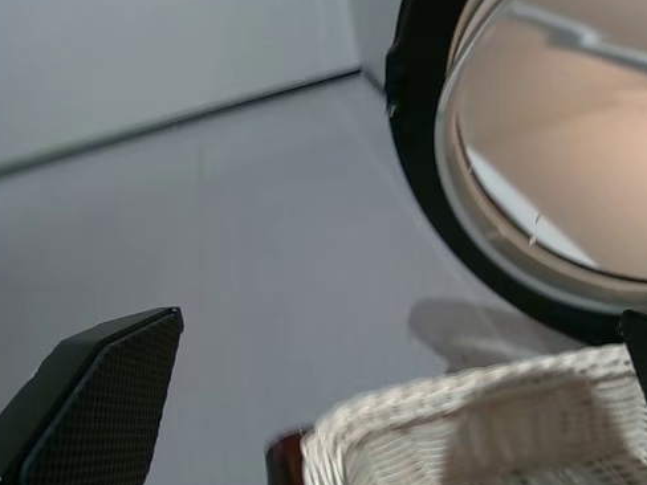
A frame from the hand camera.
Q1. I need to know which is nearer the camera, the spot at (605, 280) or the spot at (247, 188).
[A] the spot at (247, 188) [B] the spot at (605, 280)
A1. B

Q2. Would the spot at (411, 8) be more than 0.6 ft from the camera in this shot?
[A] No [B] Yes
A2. B

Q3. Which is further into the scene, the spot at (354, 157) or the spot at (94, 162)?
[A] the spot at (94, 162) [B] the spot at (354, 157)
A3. A

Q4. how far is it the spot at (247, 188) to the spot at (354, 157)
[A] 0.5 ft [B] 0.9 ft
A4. B

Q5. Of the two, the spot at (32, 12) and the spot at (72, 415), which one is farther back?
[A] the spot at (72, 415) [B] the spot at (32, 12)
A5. B

